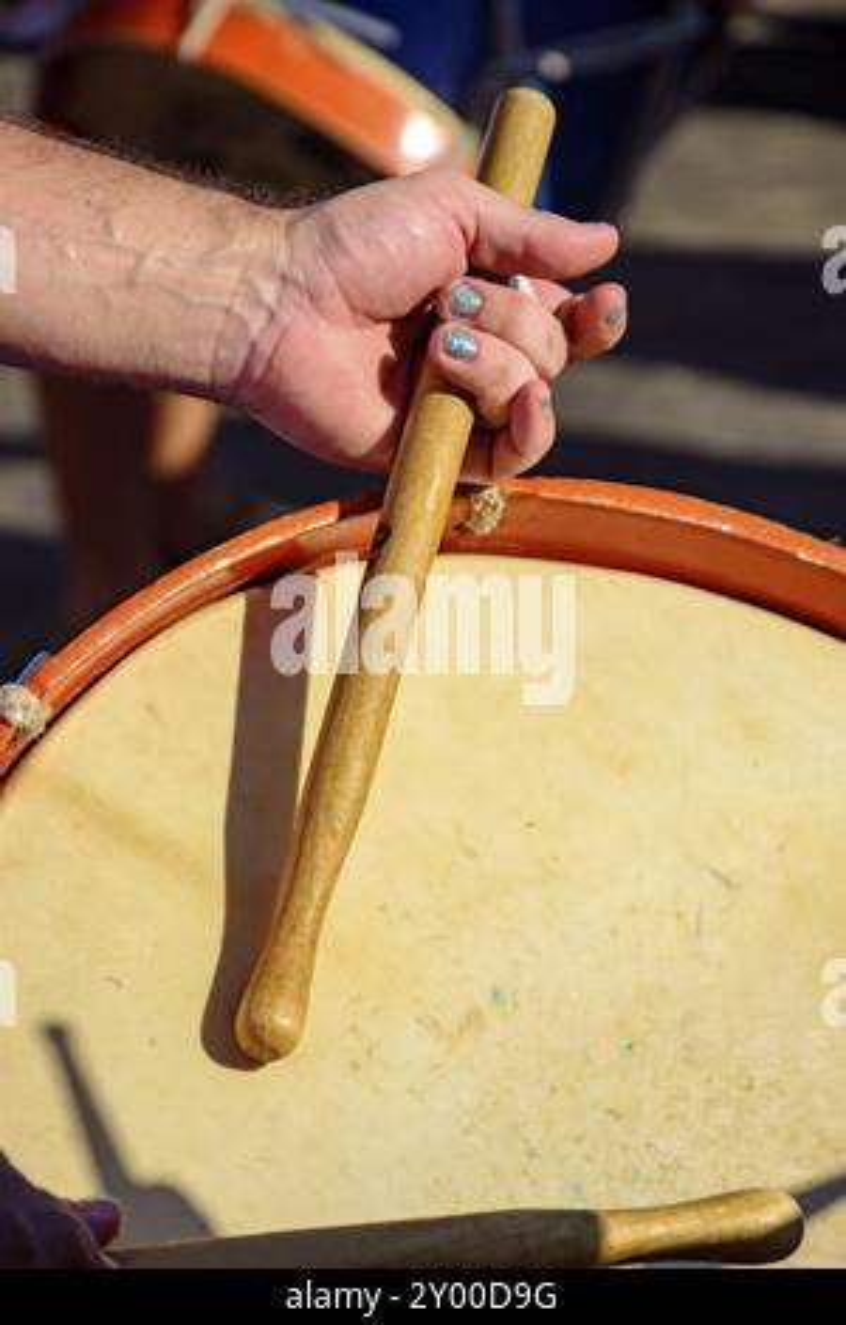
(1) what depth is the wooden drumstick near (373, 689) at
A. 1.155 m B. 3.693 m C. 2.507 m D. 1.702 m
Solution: A.
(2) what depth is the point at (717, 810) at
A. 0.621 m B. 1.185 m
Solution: B.
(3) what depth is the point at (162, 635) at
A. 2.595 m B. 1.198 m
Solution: B.
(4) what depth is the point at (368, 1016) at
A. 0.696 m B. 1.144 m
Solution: B.
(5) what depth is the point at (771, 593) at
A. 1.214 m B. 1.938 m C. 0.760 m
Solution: A.
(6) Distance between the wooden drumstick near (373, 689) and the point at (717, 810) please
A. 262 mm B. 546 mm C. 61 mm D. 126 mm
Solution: D.
